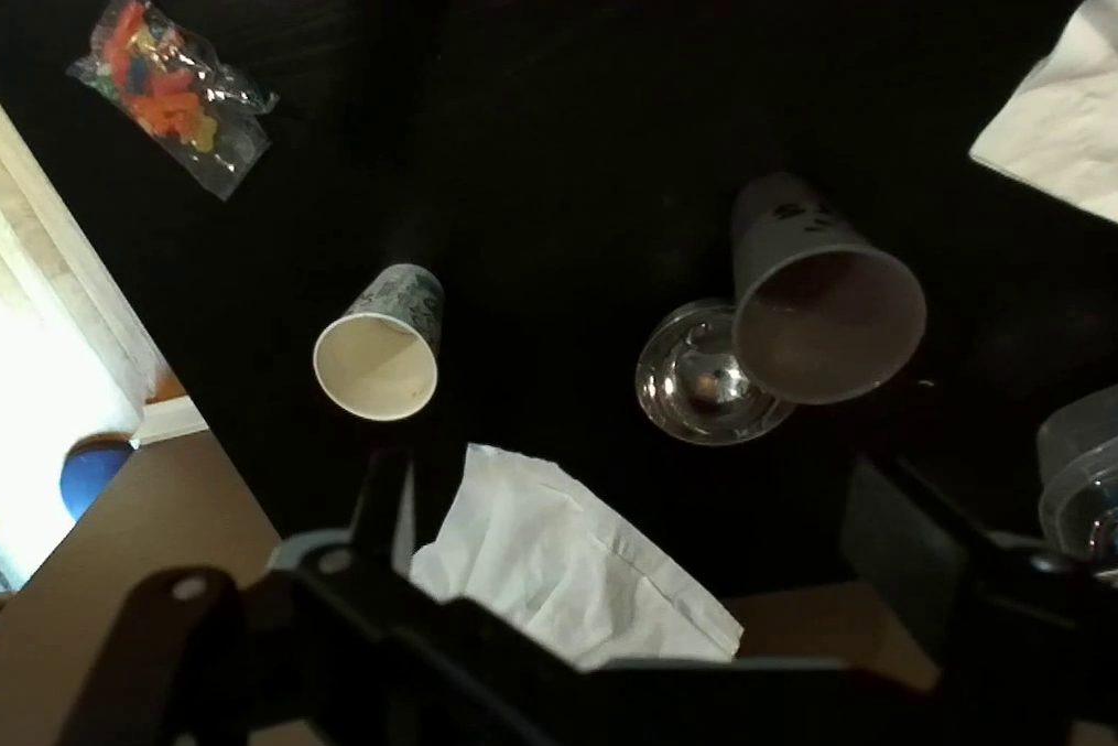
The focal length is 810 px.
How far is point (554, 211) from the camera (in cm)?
60.0
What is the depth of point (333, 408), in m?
0.730
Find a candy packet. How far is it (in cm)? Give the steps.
Pixel: (170, 100)
Endpoints: (145, 132), (211, 45)
Size in the image = sqrt((211 - 145)^2 + (132 - 45)^2) = 109 px
Actual size ≈ 8.0 cm
Depth = focal length * actual size / size in the image = 810 * 8.0 / 109 = 59.4 cm
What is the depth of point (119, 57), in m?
0.565
